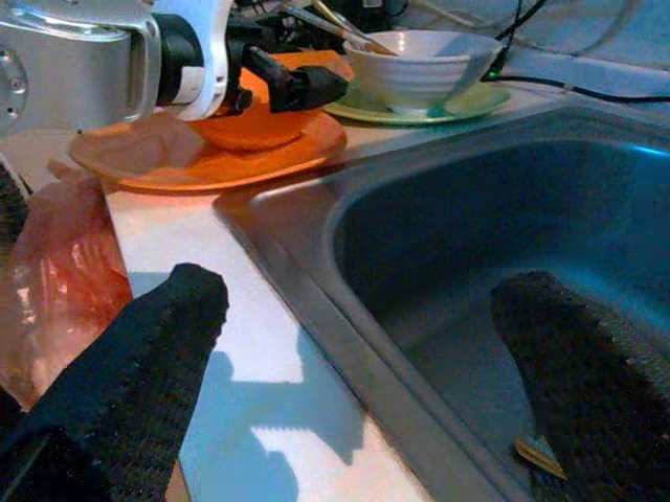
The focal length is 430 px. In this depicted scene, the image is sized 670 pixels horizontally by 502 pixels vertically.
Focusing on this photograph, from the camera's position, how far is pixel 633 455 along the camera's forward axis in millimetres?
63

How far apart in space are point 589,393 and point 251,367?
0.448 feet

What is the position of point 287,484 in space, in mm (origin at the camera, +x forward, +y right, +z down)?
(139, -16, 80)

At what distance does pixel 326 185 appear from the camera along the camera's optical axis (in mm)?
314

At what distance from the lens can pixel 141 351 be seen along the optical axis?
6.6 cm

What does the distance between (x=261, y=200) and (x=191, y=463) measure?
18.5 centimetres

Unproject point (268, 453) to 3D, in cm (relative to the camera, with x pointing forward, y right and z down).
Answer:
(14.8, -2.4, 7.4)

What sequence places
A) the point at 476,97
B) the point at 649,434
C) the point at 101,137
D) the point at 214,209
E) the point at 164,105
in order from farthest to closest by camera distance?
the point at 476,97 → the point at 101,137 → the point at 214,209 → the point at 164,105 → the point at 649,434

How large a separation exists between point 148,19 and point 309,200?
0.465ft

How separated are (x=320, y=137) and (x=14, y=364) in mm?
437

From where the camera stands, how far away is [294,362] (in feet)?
0.59

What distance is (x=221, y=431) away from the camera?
0.16 metres

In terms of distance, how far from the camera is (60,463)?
0.172 ft

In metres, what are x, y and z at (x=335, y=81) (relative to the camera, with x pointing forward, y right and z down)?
(0.290, 0.000, -0.114)

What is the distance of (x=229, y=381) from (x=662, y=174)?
40.3 centimetres

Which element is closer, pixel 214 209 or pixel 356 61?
pixel 214 209

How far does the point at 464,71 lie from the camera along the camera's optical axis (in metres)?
0.38

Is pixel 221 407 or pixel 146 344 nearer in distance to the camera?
pixel 146 344

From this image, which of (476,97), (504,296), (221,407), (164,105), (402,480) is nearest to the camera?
(504,296)

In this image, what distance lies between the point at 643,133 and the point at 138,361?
1.558 feet

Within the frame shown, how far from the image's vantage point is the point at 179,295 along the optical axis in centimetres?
8.2

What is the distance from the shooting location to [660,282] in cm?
38.9
